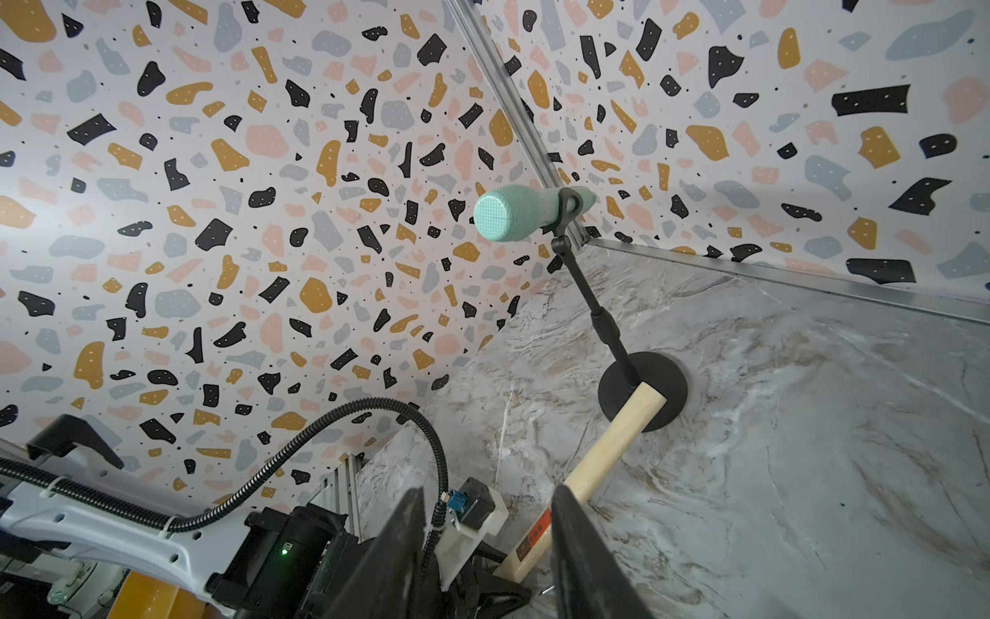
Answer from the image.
Input: Lateral offset, tool tip to the black stand @ (651, 368) in metres? Roughly is fine. Leave out the unit. Use signs: + is right.
Output: 0.22
Input: What depth would a depth sensor at the camera report for the black stand @ (651, 368) in metres? Roughly is fine. Leave out the unit.
Output: 0.48
